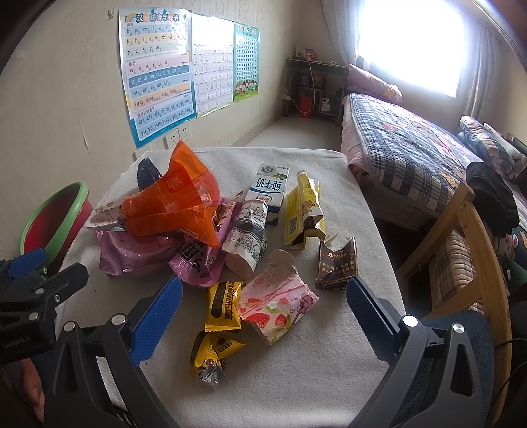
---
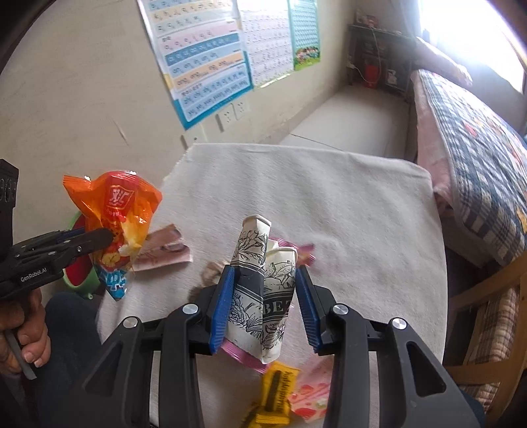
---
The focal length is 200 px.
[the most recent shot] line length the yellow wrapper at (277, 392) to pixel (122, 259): 197 mm
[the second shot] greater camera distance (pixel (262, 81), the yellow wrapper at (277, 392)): pixel (262, 81)
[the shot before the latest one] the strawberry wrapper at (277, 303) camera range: 178 mm
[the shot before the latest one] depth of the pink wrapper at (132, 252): 173 mm
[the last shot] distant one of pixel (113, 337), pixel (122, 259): pixel (122, 259)
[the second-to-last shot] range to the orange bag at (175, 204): 196 mm
